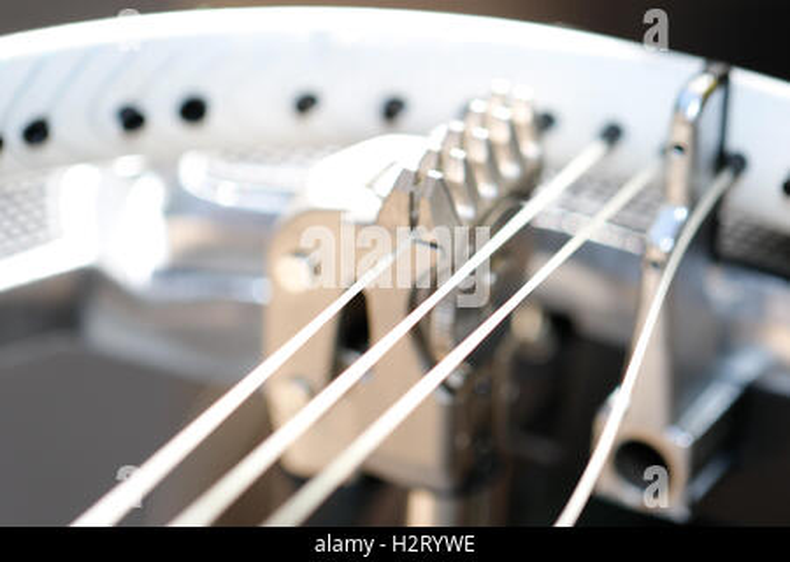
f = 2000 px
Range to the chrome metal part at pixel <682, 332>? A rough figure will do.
31cm
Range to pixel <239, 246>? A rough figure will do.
37cm
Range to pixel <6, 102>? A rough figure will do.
31cm
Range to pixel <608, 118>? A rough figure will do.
32cm
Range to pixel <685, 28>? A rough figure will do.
34cm
